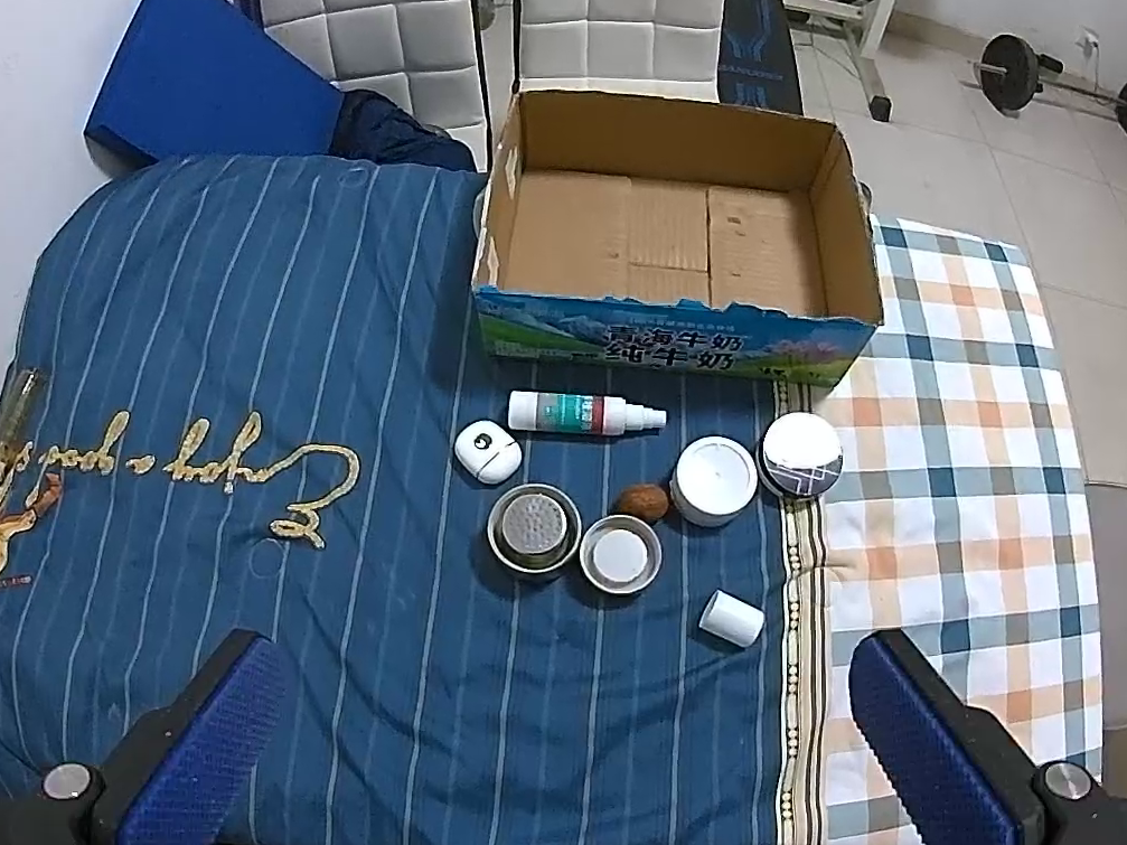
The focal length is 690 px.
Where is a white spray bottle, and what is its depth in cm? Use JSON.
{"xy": [584, 414], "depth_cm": 57.3}
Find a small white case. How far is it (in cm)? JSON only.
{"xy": [486, 451], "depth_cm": 56.6}
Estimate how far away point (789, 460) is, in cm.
55.6
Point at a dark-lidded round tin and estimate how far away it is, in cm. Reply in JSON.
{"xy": [803, 457], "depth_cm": 55.7}
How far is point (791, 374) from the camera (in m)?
0.60
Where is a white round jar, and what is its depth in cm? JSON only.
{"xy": [715, 481], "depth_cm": 54.1}
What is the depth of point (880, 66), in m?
1.96
